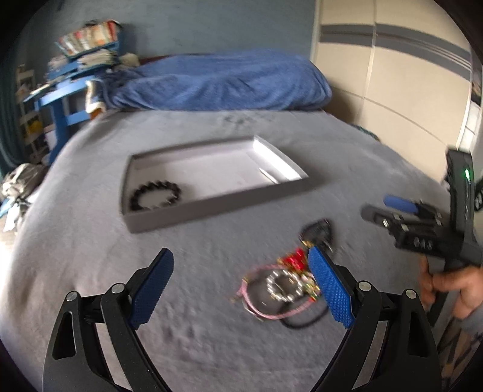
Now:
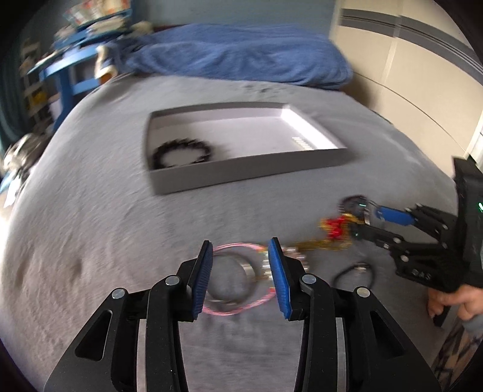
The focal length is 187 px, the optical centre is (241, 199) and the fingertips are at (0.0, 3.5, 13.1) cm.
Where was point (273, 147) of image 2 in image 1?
[239, 182]
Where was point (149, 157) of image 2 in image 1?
[127, 199]
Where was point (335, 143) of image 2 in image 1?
[299, 173]
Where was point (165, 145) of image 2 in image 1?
[142, 187]
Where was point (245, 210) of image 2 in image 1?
[206, 244]
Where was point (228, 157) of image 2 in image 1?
[195, 197]
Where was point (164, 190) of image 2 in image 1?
[138, 229]
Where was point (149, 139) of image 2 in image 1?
[128, 181]
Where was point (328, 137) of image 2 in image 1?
[293, 167]
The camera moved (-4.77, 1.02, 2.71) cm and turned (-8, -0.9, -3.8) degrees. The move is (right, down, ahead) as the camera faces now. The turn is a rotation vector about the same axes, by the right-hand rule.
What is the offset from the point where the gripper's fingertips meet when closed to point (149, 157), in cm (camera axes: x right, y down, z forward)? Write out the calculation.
Match in image 1: (127, 199)
Lens distortion: too large to triangulate
Depth by eye ≈ 22.0 cm
Right of the camera ≈ -12.2 cm
Down from the camera ≈ -5.5 cm
Offset = (right, down, depth) − fingertips = (-12.2, -5.5, 22.0) − (0.0, 3.5, 13.1) = (-12.2, -9.0, 8.9) cm
Between the fingers? no
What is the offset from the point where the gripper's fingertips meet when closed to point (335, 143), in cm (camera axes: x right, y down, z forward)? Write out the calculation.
Match in image 1: (299, 173)
Lens distortion: too large to triangulate
Depth by eye ≈ 27.9 cm
Right of the camera ≈ 16.1 cm
Down from the camera ≈ -9.6 cm
Offset = (right, down, depth) − fingertips = (16.1, -9.6, 27.9) − (0.0, 3.5, 13.1) = (16.1, -13.1, 14.8) cm
Between the fingers? no
